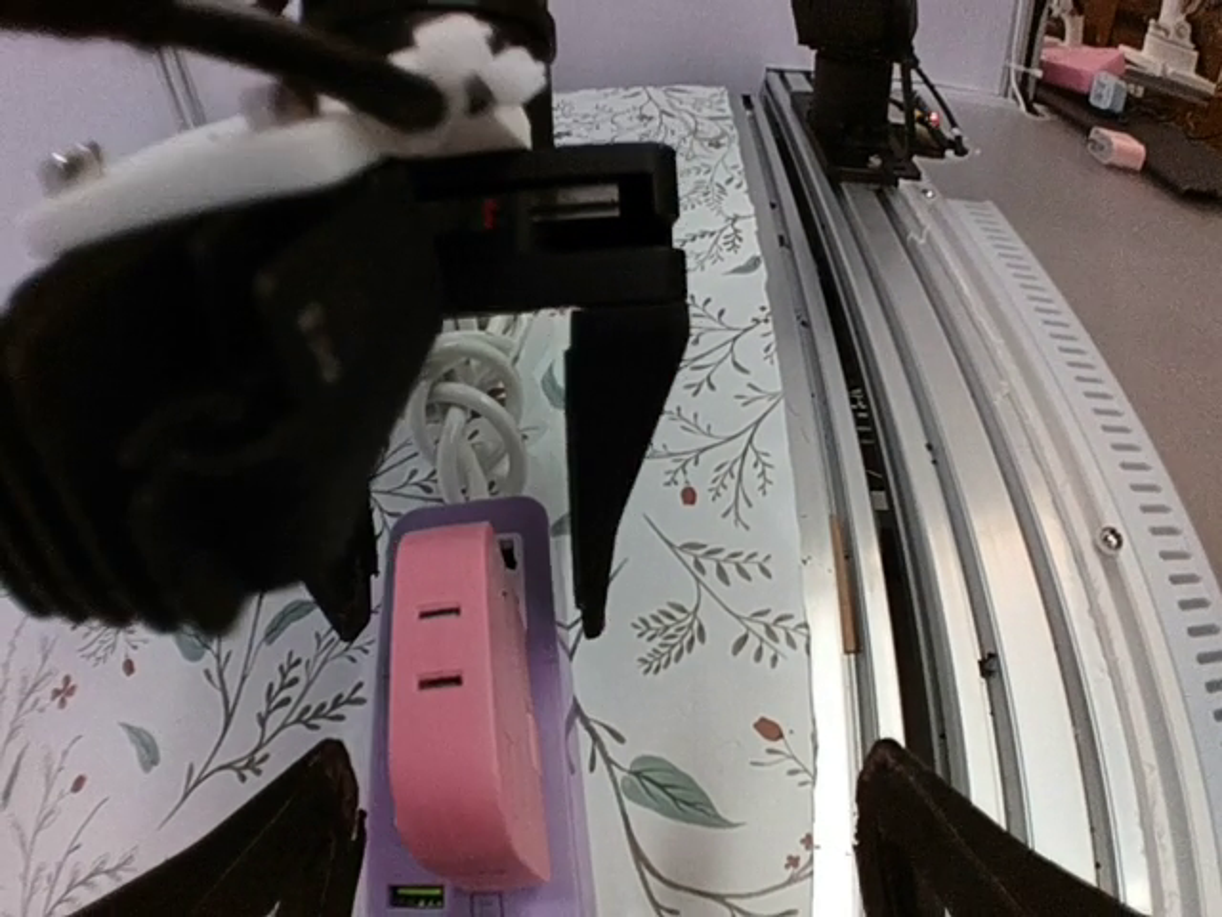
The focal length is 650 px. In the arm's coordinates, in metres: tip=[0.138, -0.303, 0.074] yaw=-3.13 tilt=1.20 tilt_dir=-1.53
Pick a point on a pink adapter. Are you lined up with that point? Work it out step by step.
Pink adapter: pixel (464, 734)
Going straight down, the gripper lands at: (627, 853)
Gap right in the picture ≈ -0.019 m
Gap up in the picture ≈ 0.004 m
Picture right, in the arm's axes = (cos(yaw), sin(yaw)) = (cos(-3.13), sin(-3.13)) = (-1.000, -0.012)
Picture up, in the arm's axes = (-sin(yaw), cos(yaw)) = (0.012, -1.000)
Move = gap right × picture right + gap up × picture up = -0.019 × (-1.000, -0.012) + 0.004 × (0.012, -1.000) = (0.019, -0.004) m
Goal = tip + move = (0.138, -0.303) + (0.019, -0.004) = (0.157, -0.307) m
Length of the move = √(0.019² + (-0.004)²) = 0.019 m
Lined up (within 0.02 m)? 0.019 < 0.02, so yes
